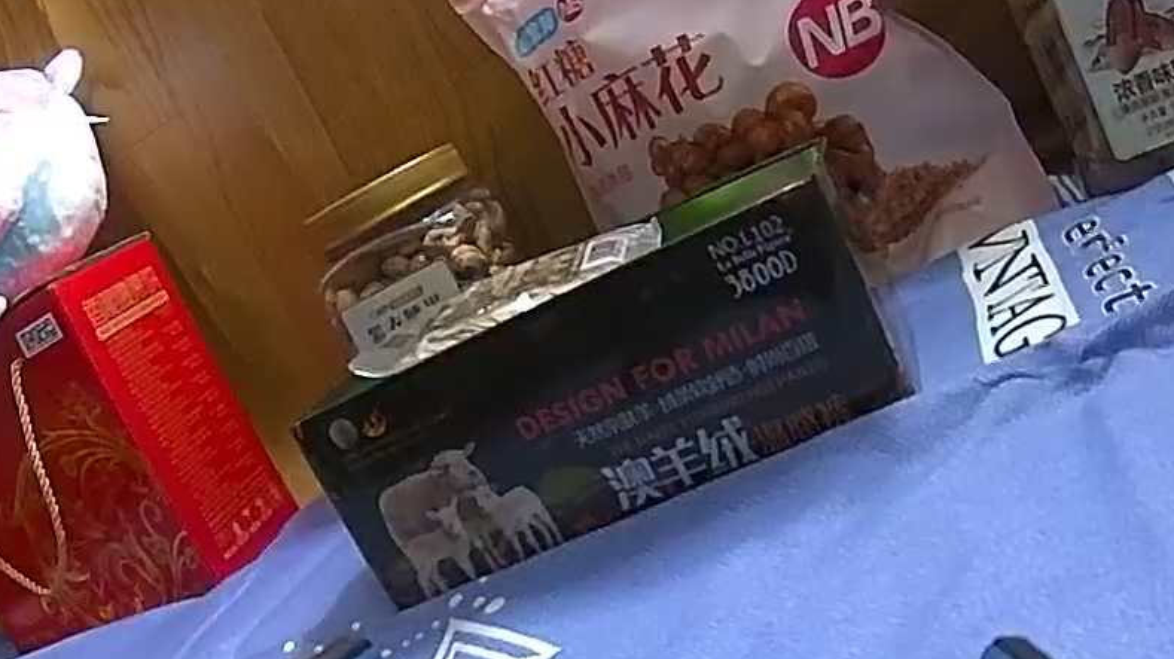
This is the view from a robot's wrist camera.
The real width of the dark box @ (x=709, y=354) is roughly 71mm.
Of the pink snack bag and the dark box @ (x=709, y=354), the one with the larger depth is the pink snack bag.
